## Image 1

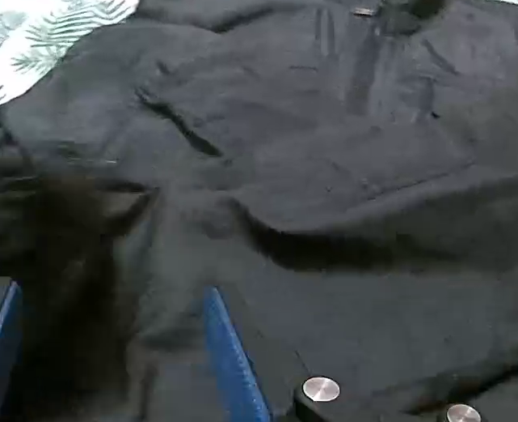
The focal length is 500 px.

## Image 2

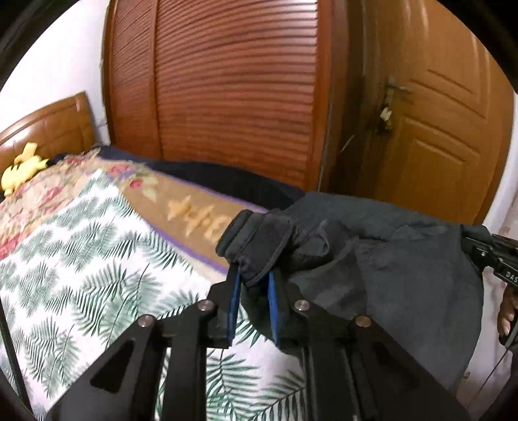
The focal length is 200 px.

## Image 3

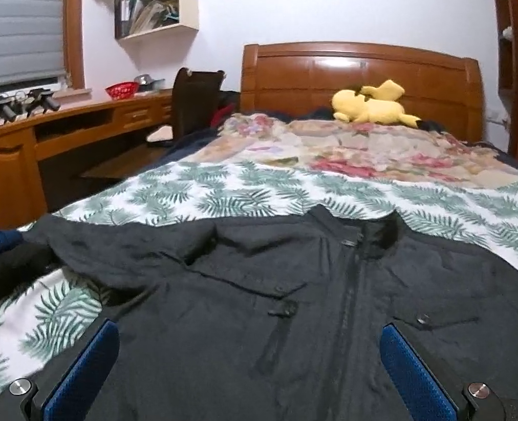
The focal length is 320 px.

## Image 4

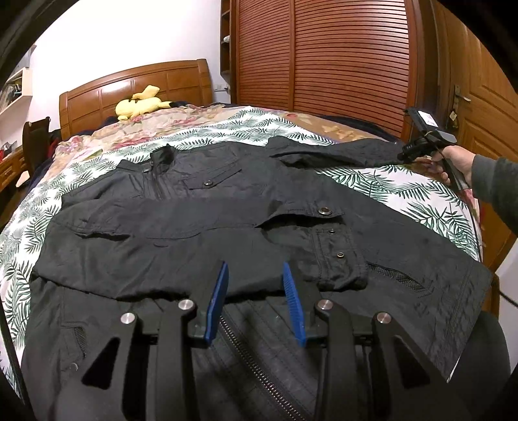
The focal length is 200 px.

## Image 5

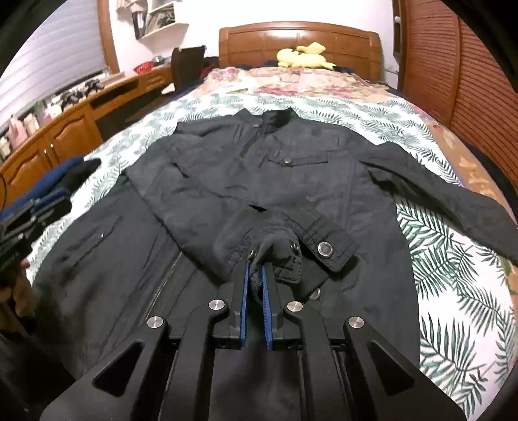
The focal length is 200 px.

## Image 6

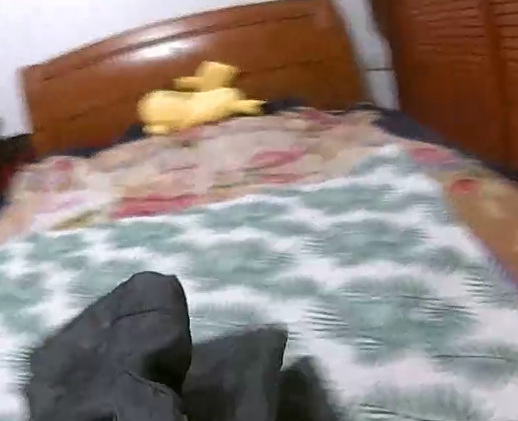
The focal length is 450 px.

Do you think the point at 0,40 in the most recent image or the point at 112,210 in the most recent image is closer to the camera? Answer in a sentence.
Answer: In the comparison between the point at 0,40 in the most recent image and the point at 112,210 in the most recent image, the closer to the camera is the point at 112,210 in the most recent image.
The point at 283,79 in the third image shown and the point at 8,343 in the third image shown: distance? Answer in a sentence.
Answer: Taking depth into account, the point at 283,79 in the third image shown and the point at 8,343 in the third image shown are 72.1 inches apart.
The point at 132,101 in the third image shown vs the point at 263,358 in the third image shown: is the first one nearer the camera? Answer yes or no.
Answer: no
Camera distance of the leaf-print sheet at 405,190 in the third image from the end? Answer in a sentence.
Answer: The scene depth at the leaf-print sheet at 405,190 in the third image from the end is 12.5 inches.
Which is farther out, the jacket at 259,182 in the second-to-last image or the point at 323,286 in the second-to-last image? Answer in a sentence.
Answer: In terms of distance to the camera, between the jacket at 259,182 in the second-to-last image and the point at 323,286 in the second-to-last image the larger belongs to the jacket at 259,182 in the second-to-last image.
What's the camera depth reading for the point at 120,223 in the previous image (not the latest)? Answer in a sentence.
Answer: The point at 120,223 in the previous image (not the latest) has a depth from the camera of 10.6 inches.
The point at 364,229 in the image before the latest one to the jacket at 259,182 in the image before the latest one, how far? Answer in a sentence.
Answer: The point at 364,229 in the image before the latest one and the jacket at 259,182 in the image before the latest one sit about 6.9 inches from each other.
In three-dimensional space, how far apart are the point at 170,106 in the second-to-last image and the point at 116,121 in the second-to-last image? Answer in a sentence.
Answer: The point at 116,121 in the second-to-last image lies at a distance from the point at 170,106 in the second-to-last image of about 26.7 inches.
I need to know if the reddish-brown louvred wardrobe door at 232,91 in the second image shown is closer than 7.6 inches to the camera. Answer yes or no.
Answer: no
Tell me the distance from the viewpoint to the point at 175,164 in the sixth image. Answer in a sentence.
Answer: The camera sees the point at 175,164 in the sixth image at a depth of 59.9 inches.
